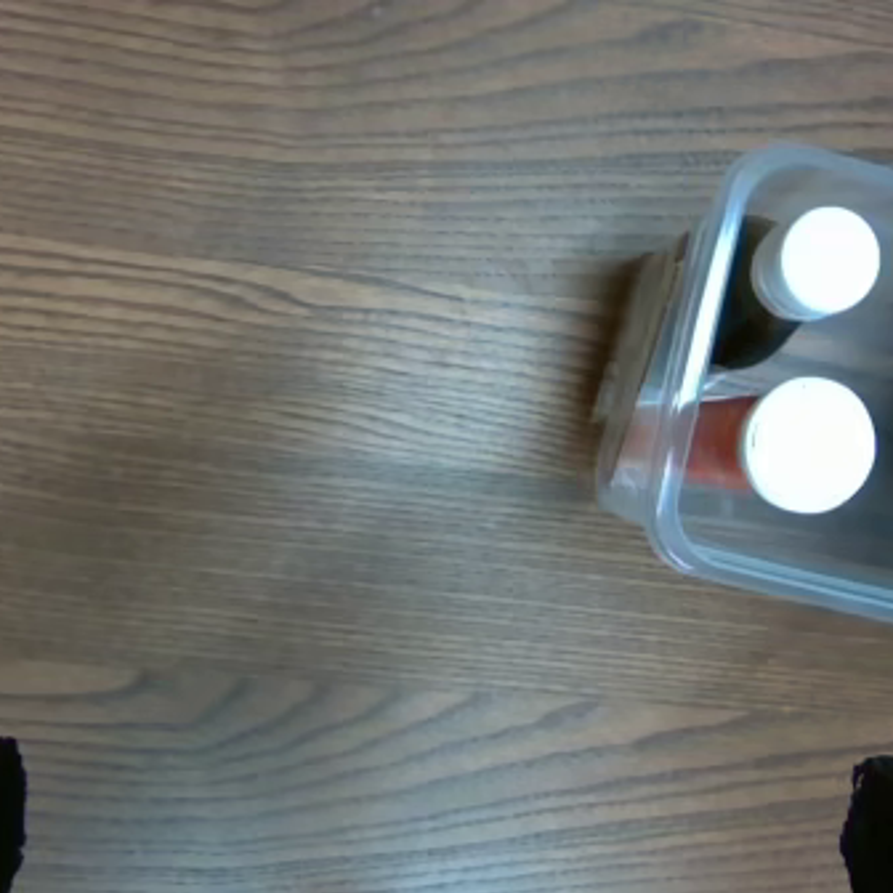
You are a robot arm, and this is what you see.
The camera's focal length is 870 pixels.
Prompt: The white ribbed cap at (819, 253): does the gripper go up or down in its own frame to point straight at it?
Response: up

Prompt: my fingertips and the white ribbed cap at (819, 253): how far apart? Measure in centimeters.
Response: 20.3 centimetres

